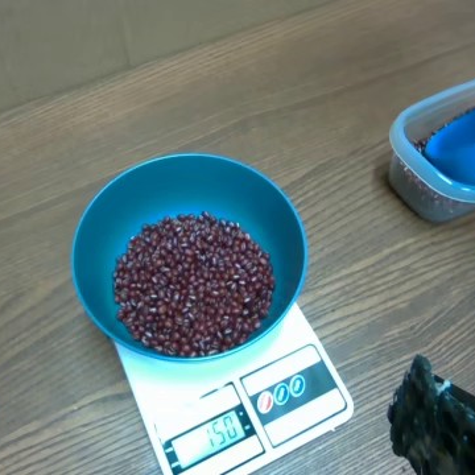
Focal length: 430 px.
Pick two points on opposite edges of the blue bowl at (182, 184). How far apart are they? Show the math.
Real size ≈ 16.8 cm
Opposite edges: (71, 257), (306, 257)
Size in pixels = 306 - 71 = 235 px
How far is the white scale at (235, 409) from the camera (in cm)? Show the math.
Real size ≈ 15.5 cm
Opposite edges: (143, 417), (336, 374)
Size in pixels = sqrt((336 - 143)^2 + (417 - 374)^2) = 198 px
Distance from the camera = focal length * real size / size in pixels = 430 * 15.5 / 198 = 33.7 cm
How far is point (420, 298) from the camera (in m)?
0.390
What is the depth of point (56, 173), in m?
0.479
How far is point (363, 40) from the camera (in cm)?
59.0
